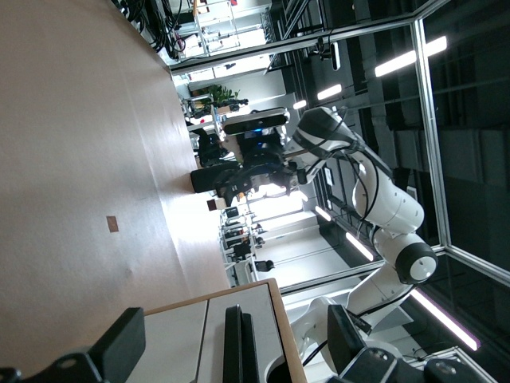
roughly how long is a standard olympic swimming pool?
50 metres

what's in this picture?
a sideways view of a big indoor workspace with a white robot arm holding a black gripper, a metal frame around it and a wide bare floor.

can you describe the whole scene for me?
the view is turned on its side, with a smooth brownish floor on the left and a dark ceiling with bright strip lights on the right. a white robot arm with dark joints and cables reaches across the middle, near a metal frame and a pale tabletop with a wooden edge. further back there are chairs, a green plant and some bright windows.

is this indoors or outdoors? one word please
indoors

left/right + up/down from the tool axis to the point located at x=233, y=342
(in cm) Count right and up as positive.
(-1.1, -8.0)

